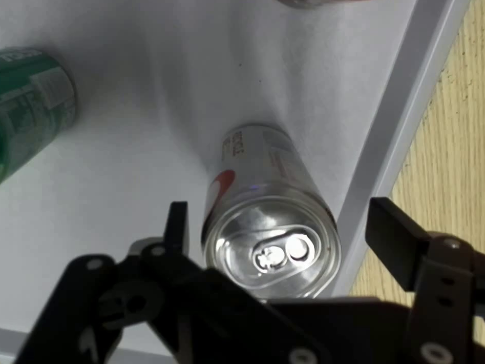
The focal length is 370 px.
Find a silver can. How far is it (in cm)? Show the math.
Pixel: (272, 215)
Endpoints: (206, 214), (328, 208)
Apparent span = √((328 − 206)² + (214 − 208)²) = 122 px
True span ≈ 4.8 cm
Distance = focal length × true span / apparent span = 370 × 4.8 / 122 = 14.6 cm
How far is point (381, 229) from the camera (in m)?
0.148
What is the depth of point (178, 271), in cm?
10.3
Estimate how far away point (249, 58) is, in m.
0.220
